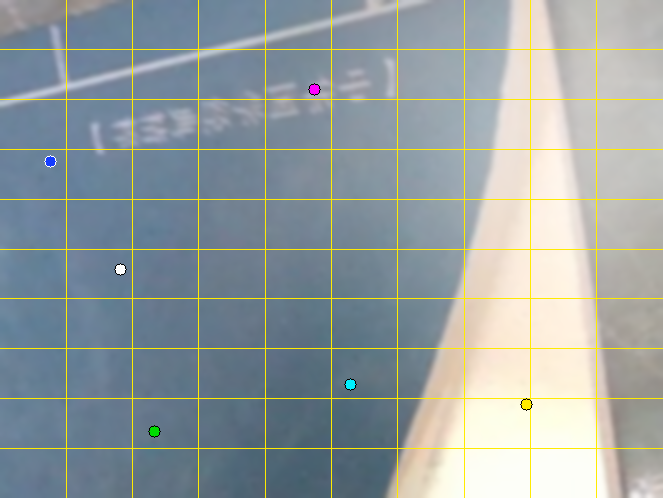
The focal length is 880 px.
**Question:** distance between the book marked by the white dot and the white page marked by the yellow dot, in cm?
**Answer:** 6.1 centimetres

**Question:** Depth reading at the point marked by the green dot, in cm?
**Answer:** 13.5 centimetres

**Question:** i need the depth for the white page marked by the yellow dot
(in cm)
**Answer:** 12.1 centimetres

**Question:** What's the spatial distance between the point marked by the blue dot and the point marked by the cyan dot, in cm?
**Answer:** 5.8 centimetres

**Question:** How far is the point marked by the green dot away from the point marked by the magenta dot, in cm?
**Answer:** 5.8 centimetres

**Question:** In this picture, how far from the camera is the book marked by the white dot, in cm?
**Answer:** 13.2 centimetres

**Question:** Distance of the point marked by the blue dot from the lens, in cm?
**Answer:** 13.4 centimetres

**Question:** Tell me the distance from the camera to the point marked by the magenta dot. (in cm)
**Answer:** 11.6 centimetres

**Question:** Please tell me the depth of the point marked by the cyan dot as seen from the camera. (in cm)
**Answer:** 12.1 centimetres

